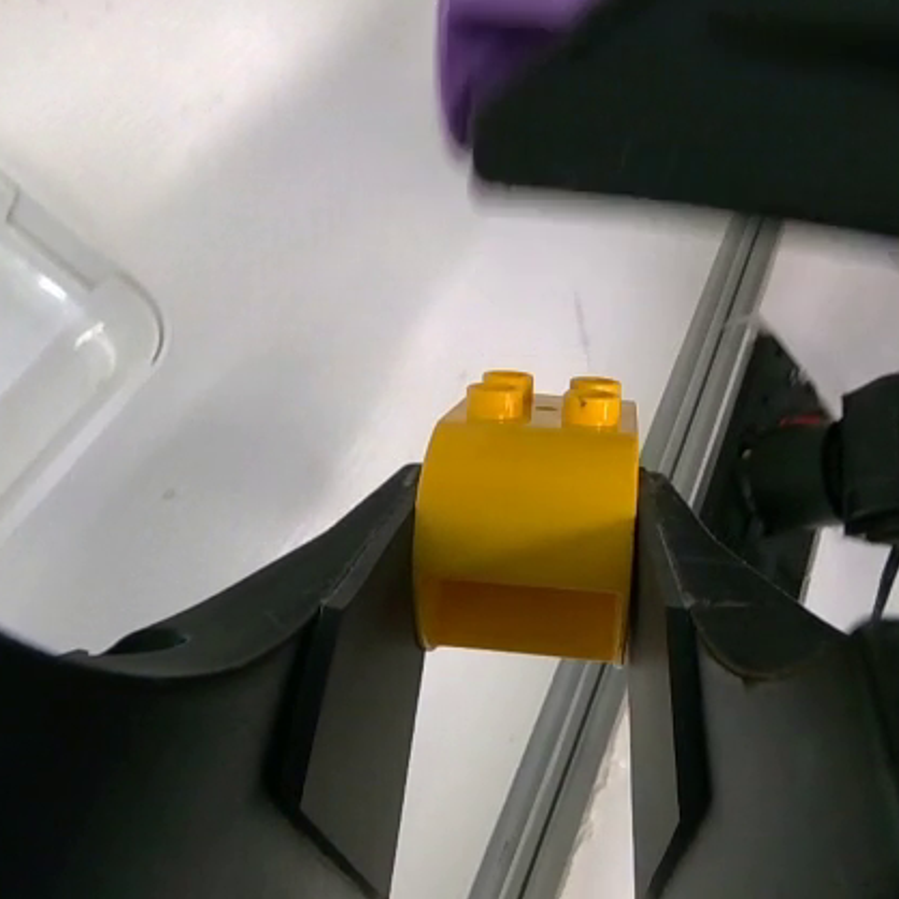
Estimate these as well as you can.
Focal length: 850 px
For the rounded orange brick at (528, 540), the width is 0.03 m.
